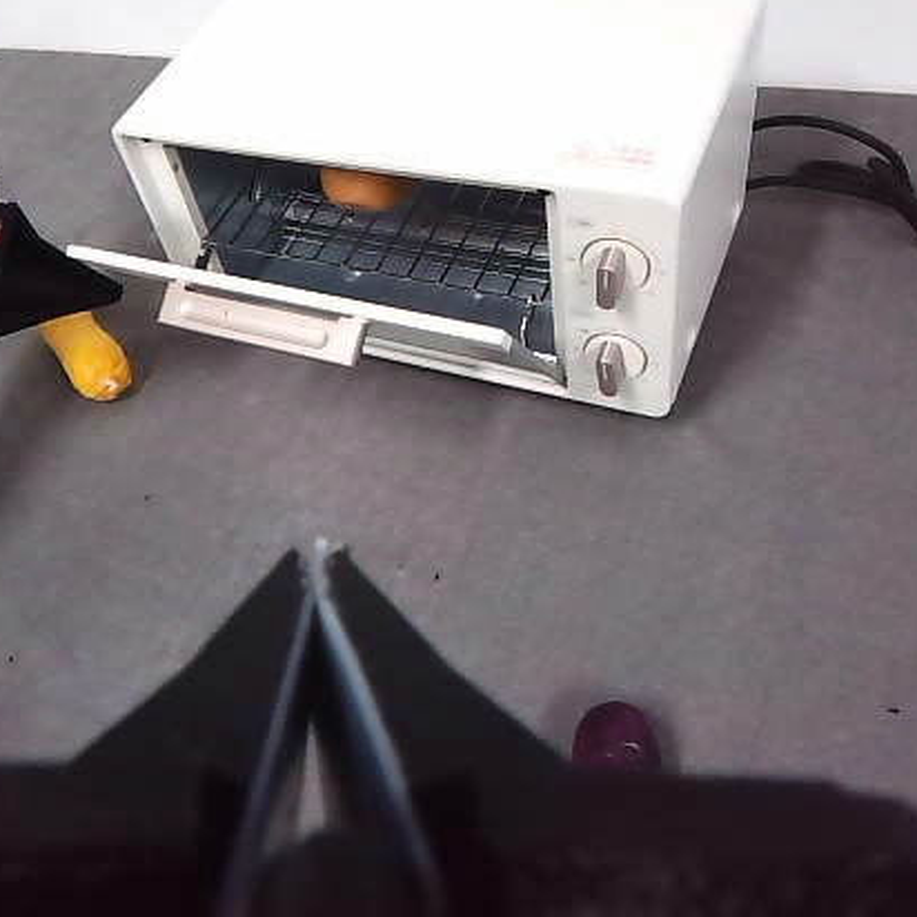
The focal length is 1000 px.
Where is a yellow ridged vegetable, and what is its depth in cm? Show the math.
Location: (94, 361)
Endpoints: (66, 369), (115, 338)
Apparent size = sqrt((115 - 66)**2 + (369 - 338)**2) = 58 px
Physical size ~ 4.3 cm
Distance from the camera = focal length * physical size / apparent size = 1000 * 4.3 / 58 = 74.1 cm
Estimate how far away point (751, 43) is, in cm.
58.8
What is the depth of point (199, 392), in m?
0.754
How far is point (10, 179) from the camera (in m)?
0.993
